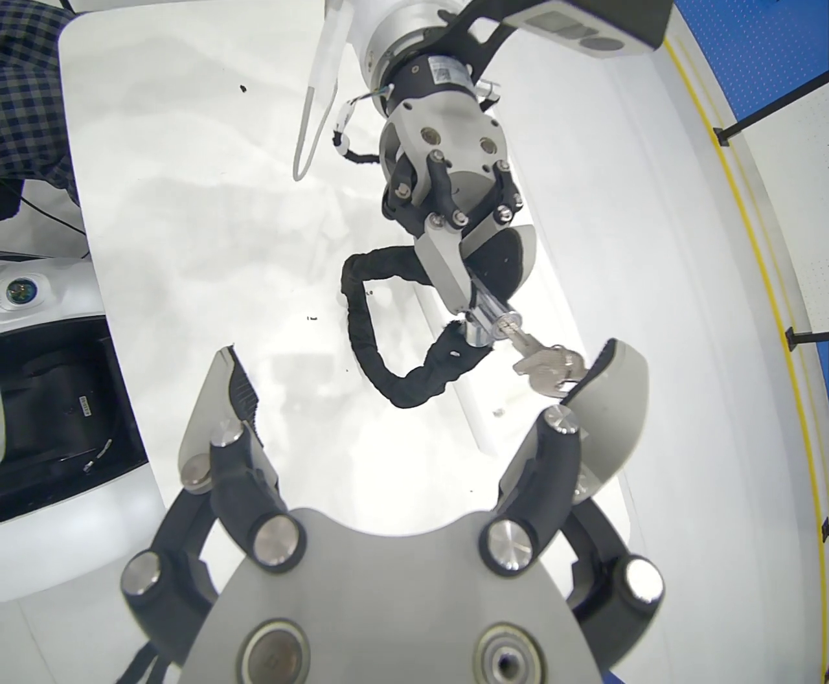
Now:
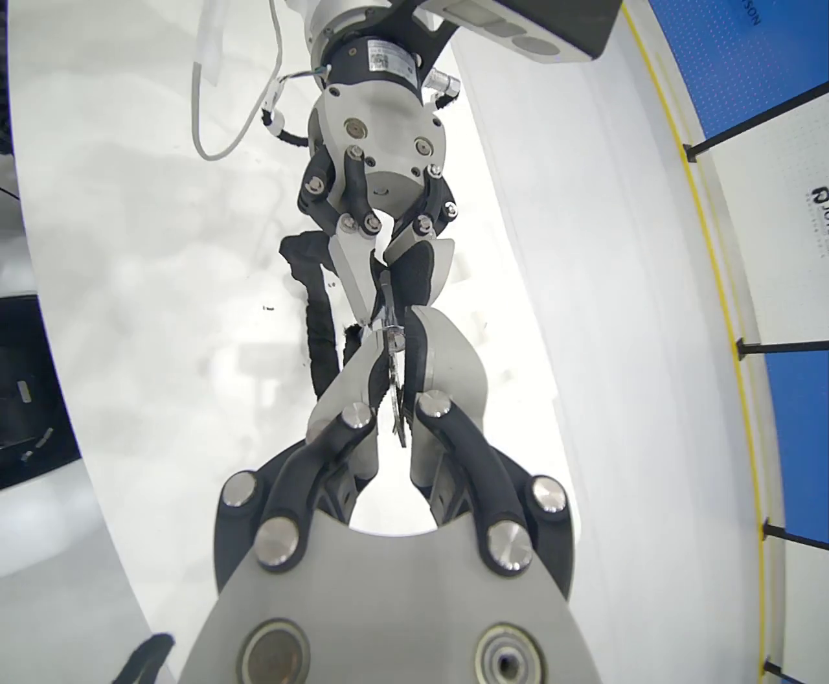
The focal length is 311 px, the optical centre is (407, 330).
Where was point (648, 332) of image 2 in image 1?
[691, 326]
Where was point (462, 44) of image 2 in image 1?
hidden
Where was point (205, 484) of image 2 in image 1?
hidden
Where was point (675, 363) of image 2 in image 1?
[722, 358]
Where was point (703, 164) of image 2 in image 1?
[736, 147]
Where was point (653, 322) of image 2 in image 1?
[695, 315]
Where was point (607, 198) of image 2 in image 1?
[638, 190]
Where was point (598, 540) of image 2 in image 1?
[647, 547]
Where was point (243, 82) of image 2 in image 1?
[281, 109]
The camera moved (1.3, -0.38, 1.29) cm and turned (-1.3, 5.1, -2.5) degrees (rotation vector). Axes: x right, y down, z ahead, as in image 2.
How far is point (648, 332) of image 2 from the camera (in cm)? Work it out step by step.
Match in image 1: (691, 326)
Lens distortion: too large to triangulate
Depth ≈ 164.1 cm
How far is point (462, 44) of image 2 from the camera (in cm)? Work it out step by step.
Match in image 1: hidden, so can't triangulate
Depth ≈ 128.5 cm
